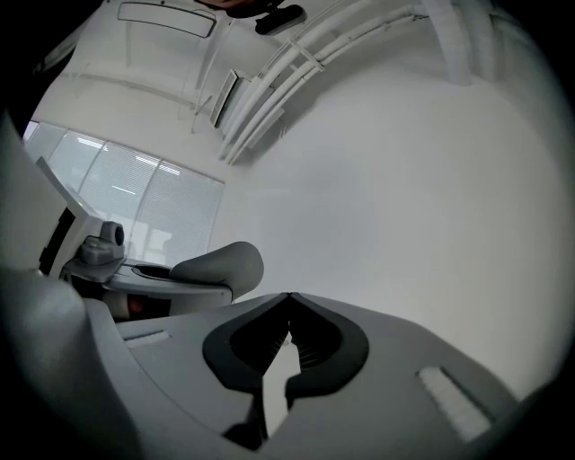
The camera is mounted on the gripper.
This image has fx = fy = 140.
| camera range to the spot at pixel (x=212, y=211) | 201.8 centimeters. |
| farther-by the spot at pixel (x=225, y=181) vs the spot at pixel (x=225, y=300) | 204.3 centimeters. |
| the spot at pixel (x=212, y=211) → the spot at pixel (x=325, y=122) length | 196.8 centimeters. |
